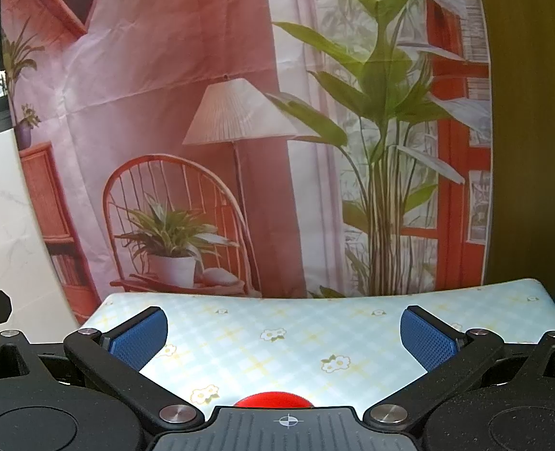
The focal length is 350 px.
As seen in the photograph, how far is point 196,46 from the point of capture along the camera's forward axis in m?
0.640

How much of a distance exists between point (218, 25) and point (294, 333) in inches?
23.39

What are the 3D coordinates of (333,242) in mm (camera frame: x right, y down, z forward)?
(115, 36, 733)

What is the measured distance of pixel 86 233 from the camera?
3.014 feet

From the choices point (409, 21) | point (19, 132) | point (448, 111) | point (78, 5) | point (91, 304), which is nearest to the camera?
point (409, 21)

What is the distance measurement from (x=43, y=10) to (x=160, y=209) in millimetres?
662

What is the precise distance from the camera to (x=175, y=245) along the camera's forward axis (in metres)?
0.842

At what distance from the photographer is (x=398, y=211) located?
2.177 feet

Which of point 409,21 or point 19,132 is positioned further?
point 19,132

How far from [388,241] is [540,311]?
0.337 meters

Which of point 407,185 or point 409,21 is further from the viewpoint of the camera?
point 407,185

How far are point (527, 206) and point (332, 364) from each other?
1.638 ft

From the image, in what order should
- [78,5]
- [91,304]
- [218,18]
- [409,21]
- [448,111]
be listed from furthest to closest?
[91,304], [78,5], [218,18], [448,111], [409,21]

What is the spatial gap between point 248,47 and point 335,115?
20.9cm

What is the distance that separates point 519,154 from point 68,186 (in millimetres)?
1084

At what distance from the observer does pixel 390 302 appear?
65.9 cm

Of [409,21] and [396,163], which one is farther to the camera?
[396,163]

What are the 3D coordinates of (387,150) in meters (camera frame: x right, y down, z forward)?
(0.200, -0.137, 0.627)

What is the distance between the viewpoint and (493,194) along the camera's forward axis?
1.953ft

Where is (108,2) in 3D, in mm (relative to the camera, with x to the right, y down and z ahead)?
(-389, -507, 639)

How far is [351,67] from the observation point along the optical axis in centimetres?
58.5

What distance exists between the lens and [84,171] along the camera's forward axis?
0.835m

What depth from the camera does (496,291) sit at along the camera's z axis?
60.7 centimetres
